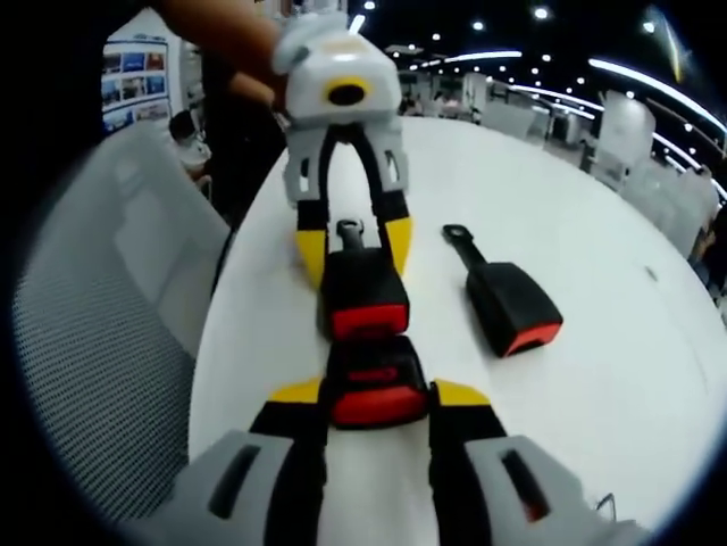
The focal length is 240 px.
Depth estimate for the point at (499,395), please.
Estimated at 11.6 cm.
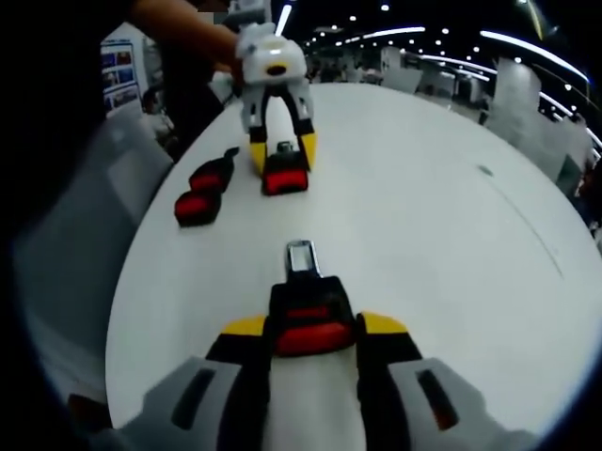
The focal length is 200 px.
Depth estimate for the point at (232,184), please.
Estimated at 25.1 cm.
